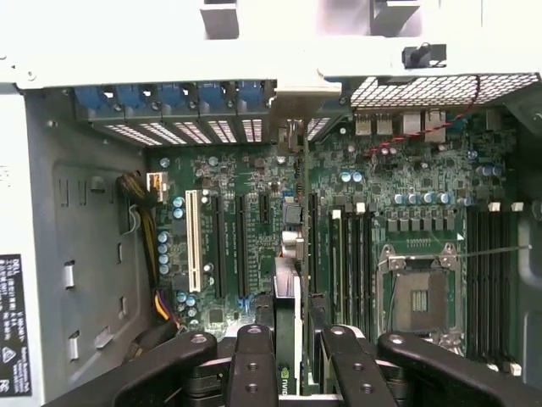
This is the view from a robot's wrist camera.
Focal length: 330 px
Query: Along the viewing direction, how far away is the spot at pixel 376,299?
Result: Around 297 millimeters.
Query: I'm checking: the spot at pixel 384,59 further than 300 millimeters from the camera?
Result: No.
Query: For this image, determine the depth of the gpu located at 288,298.
Result: Around 137 millimeters.
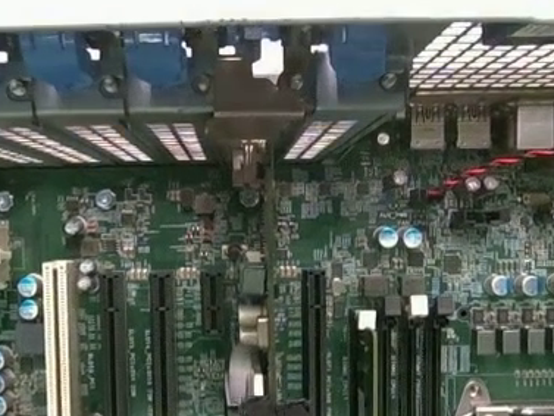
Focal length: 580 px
Query: Along the viewing direction, how far away is the motherboard located at 215,332?
Result: Around 230 millimeters.
Query: I'm checking: the spot at pixel 475,404 further than 190 millimeters from the camera?
Result: Yes.
Query: For this image, determine the depth of the spot at pixel 547,9.
Result: Around 93 millimeters.
